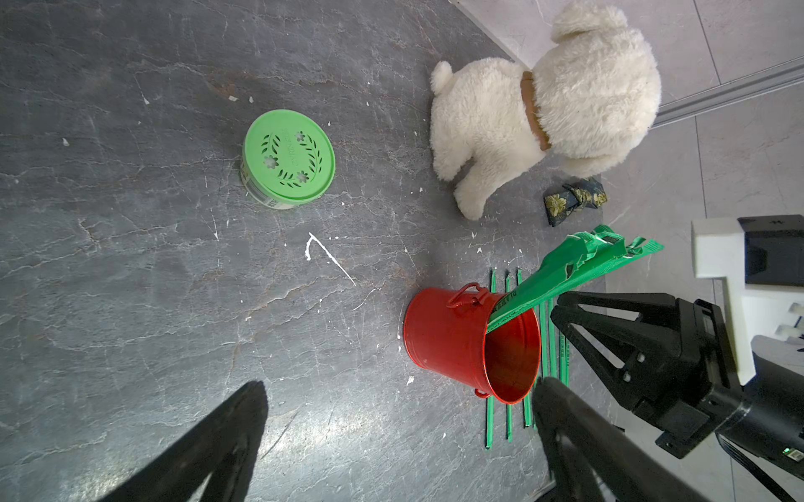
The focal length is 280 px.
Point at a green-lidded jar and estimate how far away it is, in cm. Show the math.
Position in the image: (289, 155)
Endpoints: (243, 155), (335, 164)
Size in the image = √((335 − 243)² + (164 − 155)²) = 92 px
Real size ≈ 6.7 cm
Distance = focal length × real size ÷ size in the image = 280 × 6.7 ÷ 92 = 20.4 cm
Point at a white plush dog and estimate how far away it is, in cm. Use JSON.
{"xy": [582, 108], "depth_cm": 26.9}
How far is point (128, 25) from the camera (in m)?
0.203
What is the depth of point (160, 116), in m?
0.209
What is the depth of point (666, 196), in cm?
70.2
